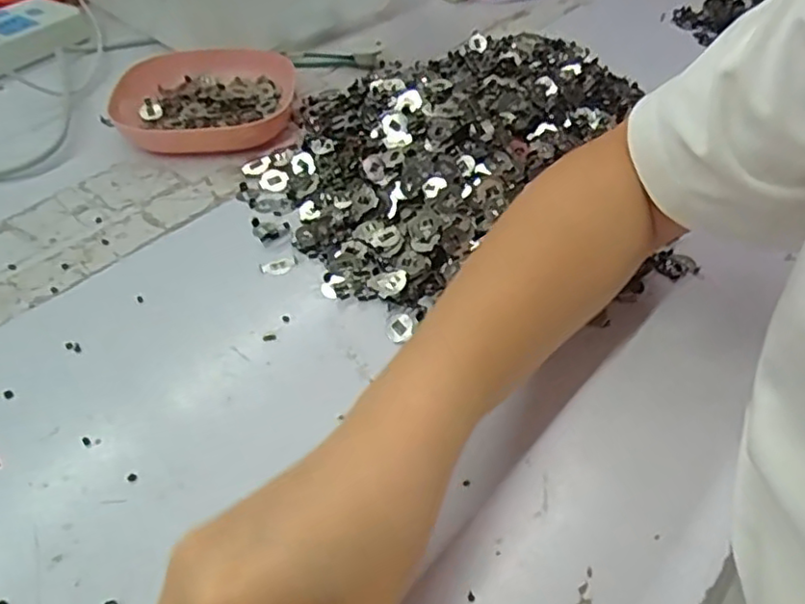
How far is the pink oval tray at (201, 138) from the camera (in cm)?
50.9
